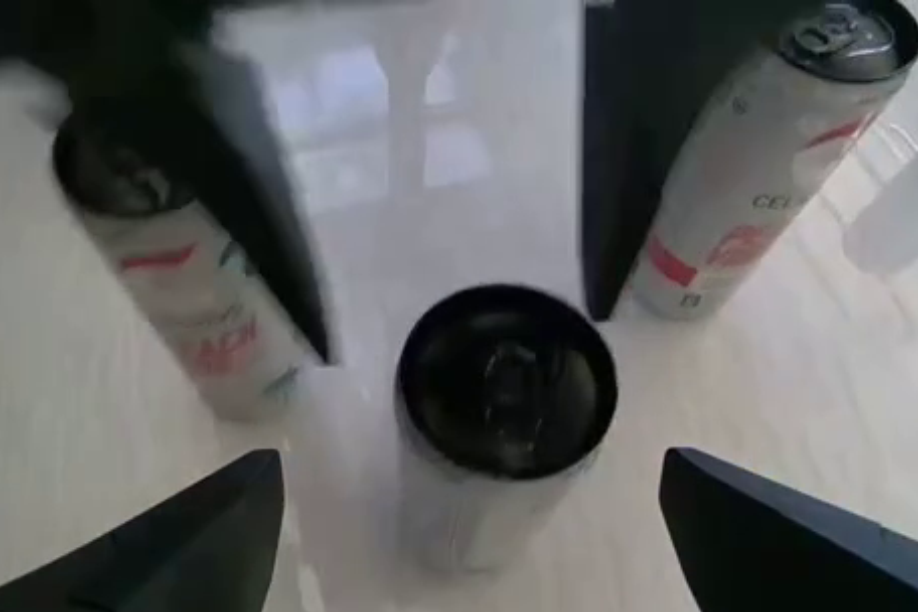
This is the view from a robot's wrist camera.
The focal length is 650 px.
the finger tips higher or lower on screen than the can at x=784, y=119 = lower
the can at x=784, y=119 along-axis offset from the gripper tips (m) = 0.149
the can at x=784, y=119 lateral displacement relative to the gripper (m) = right 0.118
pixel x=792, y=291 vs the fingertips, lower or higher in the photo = higher
